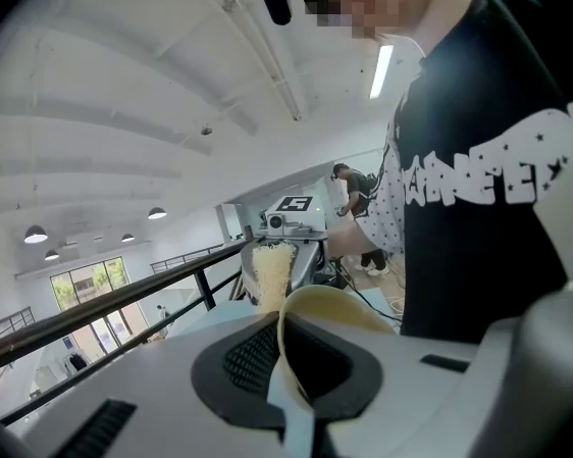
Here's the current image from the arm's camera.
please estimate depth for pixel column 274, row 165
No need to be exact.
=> approximately 3.9 meters
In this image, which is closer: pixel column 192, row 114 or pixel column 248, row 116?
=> pixel column 192, row 114
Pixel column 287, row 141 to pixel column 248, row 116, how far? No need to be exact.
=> approximately 1.1 meters
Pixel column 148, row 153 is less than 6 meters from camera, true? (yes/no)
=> yes
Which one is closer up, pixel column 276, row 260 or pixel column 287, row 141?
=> pixel column 276, row 260
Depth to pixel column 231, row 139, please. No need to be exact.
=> approximately 4.0 meters
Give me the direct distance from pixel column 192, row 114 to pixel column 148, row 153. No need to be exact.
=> approximately 1.7 meters
